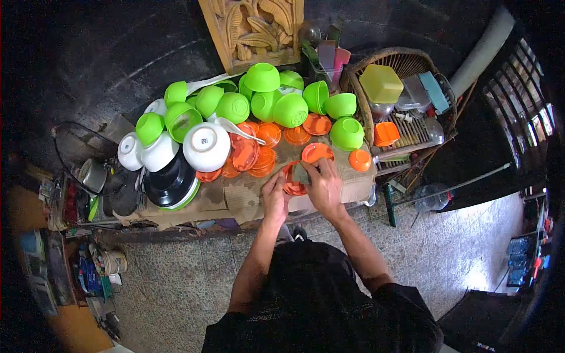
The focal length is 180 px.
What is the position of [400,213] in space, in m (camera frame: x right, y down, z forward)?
(1.027, 0.337, 1.334)

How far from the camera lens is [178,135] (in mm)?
510

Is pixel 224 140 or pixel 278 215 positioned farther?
pixel 224 140

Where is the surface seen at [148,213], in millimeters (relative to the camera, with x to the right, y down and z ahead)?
(-470, 133, 487)

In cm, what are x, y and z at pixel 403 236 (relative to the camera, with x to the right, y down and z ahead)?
(109.4, 56.0, 132.1)

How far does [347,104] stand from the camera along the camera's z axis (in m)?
0.498

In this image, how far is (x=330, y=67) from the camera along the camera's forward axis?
1.557 feet

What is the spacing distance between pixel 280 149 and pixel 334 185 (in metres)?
0.218

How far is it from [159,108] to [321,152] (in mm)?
574

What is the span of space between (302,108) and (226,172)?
28.9 centimetres

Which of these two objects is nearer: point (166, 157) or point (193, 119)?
point (166, 157)

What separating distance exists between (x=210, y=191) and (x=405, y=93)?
82.5 centimetres

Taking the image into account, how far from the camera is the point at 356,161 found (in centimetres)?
49.3

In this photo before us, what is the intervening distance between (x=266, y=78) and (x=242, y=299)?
1.922 feet

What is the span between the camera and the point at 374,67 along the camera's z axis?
1.554 ft

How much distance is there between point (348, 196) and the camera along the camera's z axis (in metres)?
0.536

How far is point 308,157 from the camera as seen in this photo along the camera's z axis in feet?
1.683

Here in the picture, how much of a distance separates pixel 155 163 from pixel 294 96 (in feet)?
1.504

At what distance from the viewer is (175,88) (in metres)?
0.449

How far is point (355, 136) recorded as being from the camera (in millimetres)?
503
